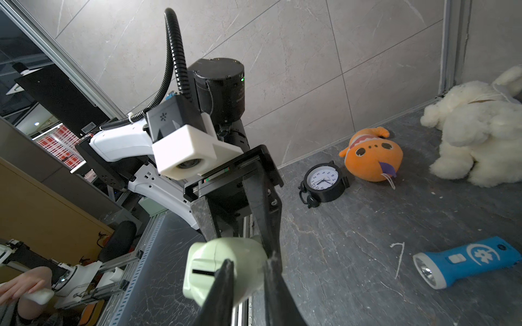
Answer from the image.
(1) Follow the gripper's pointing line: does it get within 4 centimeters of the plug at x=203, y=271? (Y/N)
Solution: Y
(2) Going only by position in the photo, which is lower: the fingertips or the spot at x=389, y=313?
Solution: the spot at x=389, y=313
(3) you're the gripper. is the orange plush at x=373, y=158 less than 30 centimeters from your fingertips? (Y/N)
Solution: N
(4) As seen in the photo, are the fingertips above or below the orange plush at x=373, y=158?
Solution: below
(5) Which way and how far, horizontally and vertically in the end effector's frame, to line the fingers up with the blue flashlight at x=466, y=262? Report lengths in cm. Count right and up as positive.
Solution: (31.8, -15.7)
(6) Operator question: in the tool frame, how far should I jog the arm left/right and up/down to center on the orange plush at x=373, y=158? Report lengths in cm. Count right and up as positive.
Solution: (27.3, -8.8)
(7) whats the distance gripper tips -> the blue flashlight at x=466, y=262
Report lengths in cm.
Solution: 37.5
